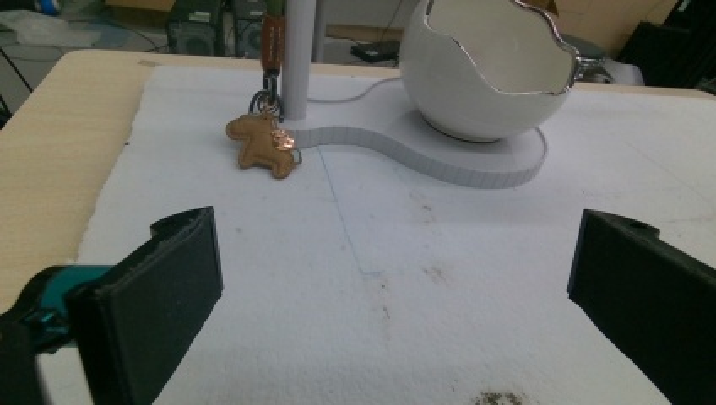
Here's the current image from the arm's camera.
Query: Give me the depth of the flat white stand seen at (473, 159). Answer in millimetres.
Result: Approximately 282 mm.
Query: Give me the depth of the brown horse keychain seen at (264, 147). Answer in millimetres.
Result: Approximately 251 mm.
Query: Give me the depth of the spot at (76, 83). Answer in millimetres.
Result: Approximately 333 mm.
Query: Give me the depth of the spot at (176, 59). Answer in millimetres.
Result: Approximately 402 mm.
